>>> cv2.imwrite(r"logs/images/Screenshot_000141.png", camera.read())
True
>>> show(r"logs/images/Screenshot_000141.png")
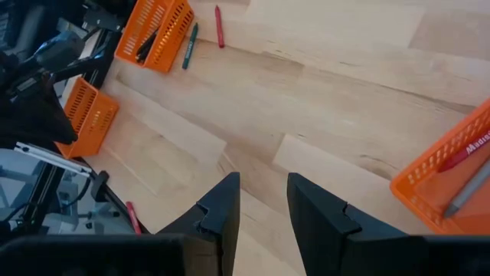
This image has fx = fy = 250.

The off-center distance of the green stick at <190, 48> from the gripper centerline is 0.108 metres to the left.
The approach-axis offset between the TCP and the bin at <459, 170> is 0.101 metres.
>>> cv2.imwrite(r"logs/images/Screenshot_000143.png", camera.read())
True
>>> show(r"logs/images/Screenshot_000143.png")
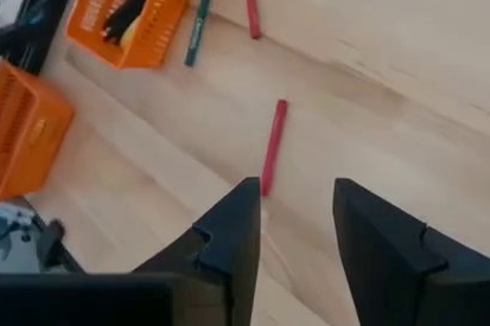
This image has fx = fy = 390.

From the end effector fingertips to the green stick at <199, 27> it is 0.325 metres.
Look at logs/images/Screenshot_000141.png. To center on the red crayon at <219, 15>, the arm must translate left.
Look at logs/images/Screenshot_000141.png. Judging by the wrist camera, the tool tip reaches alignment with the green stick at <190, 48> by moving up.
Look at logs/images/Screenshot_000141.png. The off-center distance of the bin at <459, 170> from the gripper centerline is 0.182 metres to the right.
